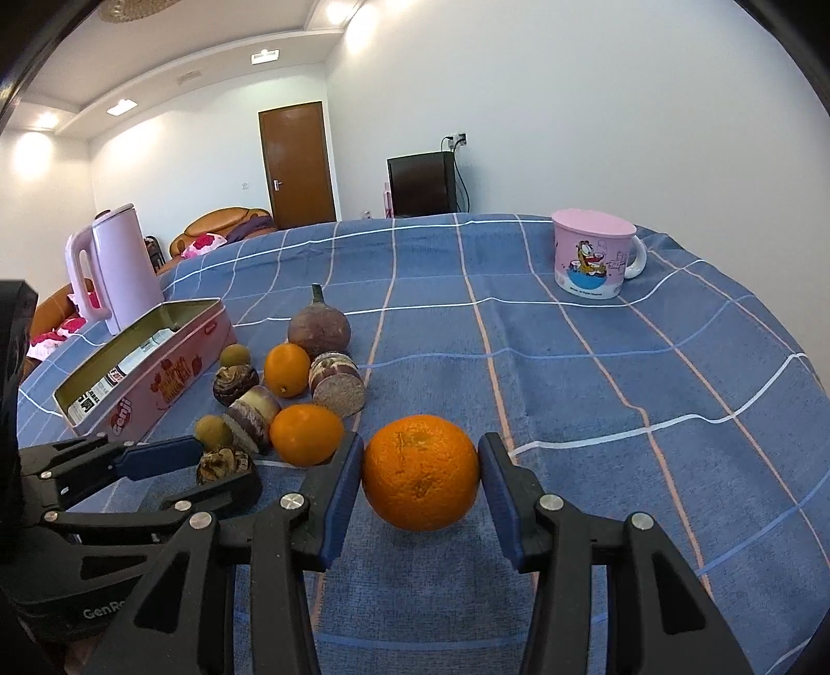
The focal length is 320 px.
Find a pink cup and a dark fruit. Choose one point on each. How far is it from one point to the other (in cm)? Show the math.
Pink cup: pixel (595, 242), depth ≈ 27.4 cm
Dark fruit: pixel (321, 329), depth ≈ 22.6 cm
Offset in the image plane ≈ 26.9 cm
Depth offset = 27.4 - 22.6 = 4.8 cm
Total distance = √(offset in the image plane² + depth offset²) = √(26.9² + 4.8²) = 27.3 cm
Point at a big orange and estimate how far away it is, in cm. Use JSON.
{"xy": [419, 462], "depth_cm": 10.3}
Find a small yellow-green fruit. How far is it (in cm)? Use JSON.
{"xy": [234, 354], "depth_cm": 23.5}
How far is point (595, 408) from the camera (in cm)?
17.5
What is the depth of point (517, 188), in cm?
124.1
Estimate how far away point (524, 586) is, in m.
0.098
